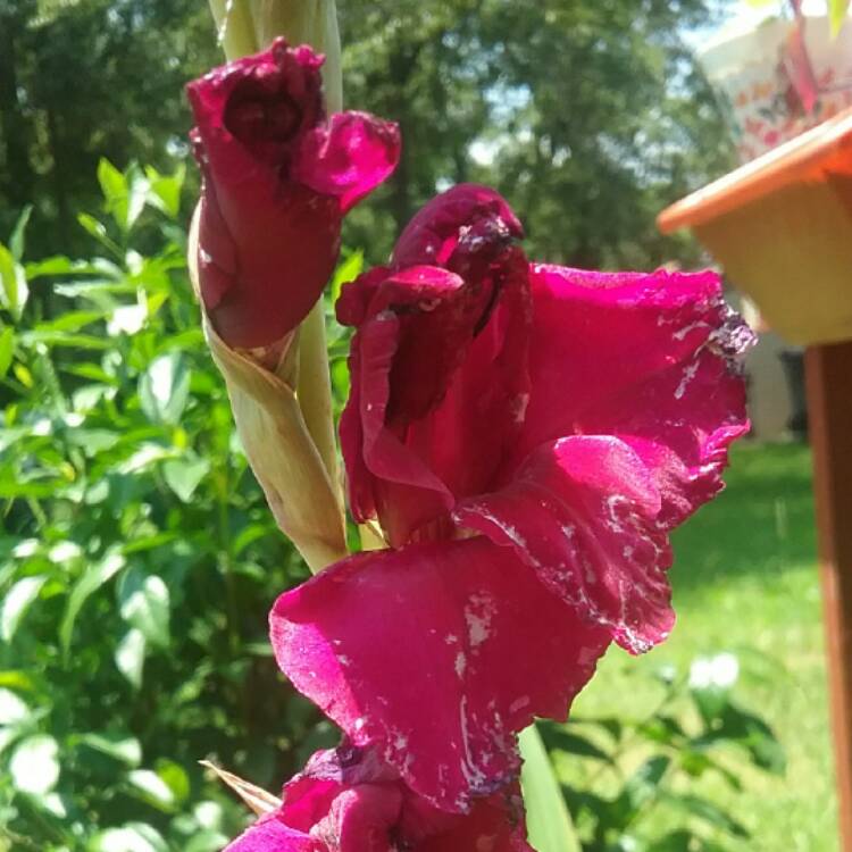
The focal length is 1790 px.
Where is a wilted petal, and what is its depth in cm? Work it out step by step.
Pixel: (435, 379)
Edge pixels: (392, 543), (478, 220)
Size in the image = sqrt((478 - 392)^2 + (543 - 220)^2) = 334 px
Actual size: about 7.4 cm
Distance from the camera = focal length * actual size / size in the image = 1790 * 7.4 / 334 = 39.7 cm
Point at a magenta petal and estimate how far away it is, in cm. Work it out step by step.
Pixel: (436, 659)
Edge pixels: (270, 625), (582, 686)
Size in the image = sqrt((582 - 270)^2 + (686 - 625)^2) = 318 px
Actual size: about 6.4 cm
Distance from the camera = focal length * actual size / size in the image = 1790 * 6.4 / 318 = 36.0 cm
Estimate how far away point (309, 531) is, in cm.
41.1
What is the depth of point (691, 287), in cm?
41.5
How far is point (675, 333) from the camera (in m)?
0.413
